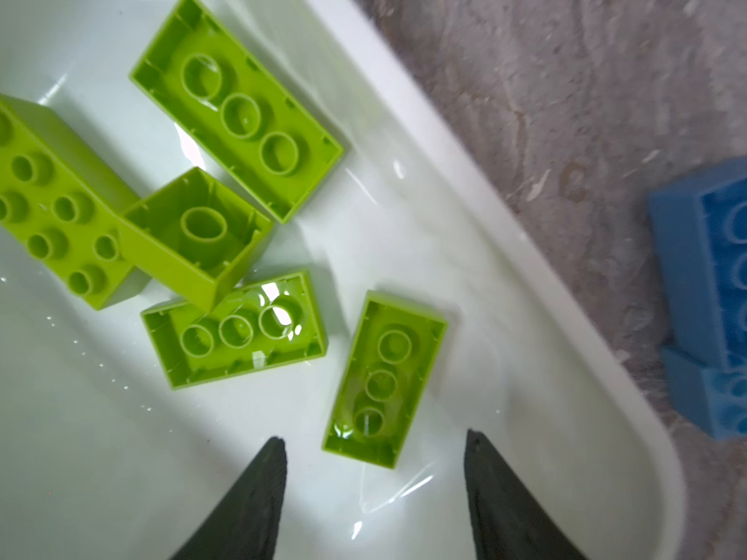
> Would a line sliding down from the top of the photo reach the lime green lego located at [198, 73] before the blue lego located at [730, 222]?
yes
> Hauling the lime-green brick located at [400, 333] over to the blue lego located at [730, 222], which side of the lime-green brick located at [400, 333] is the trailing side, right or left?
left
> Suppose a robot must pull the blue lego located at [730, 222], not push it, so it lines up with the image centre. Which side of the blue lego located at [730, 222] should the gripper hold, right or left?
left
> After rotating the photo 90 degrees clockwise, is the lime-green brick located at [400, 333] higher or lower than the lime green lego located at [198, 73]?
lower
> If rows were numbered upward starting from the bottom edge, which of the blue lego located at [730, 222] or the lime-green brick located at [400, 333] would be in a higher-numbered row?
the blue lego
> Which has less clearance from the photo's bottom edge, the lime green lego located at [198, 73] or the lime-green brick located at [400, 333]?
the lime-green brick
